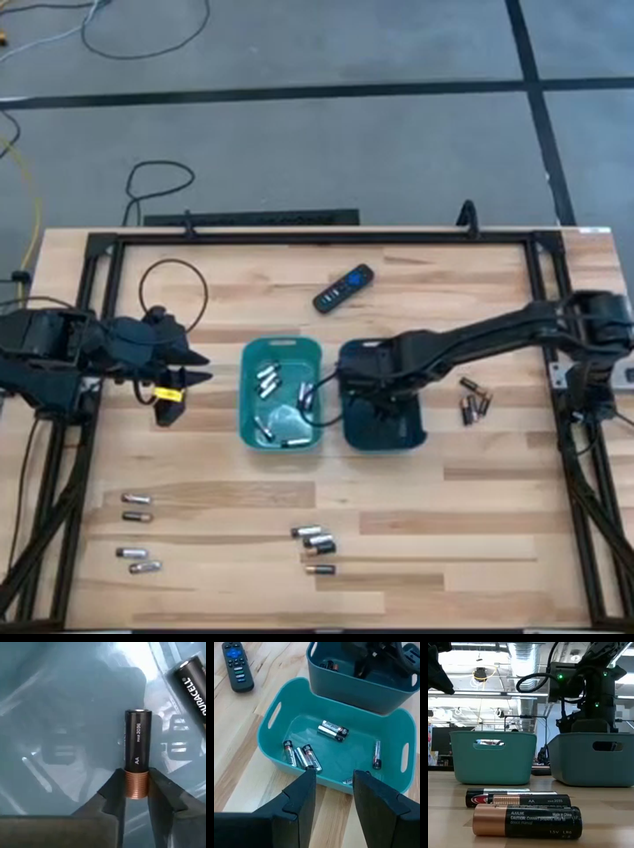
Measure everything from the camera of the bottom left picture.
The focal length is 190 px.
lateral/vertical alignment correction for the dark battery at (x=137, y=751)
Answer in cm. Answer in a sentence.
Adjust 0.1cm to the right and 2.0cm up.
How far into the scene is the dark battery at (x=137, y=751), counting from the camera? Answer in cm. Tell me briefly.
Roughly 9.5cm.
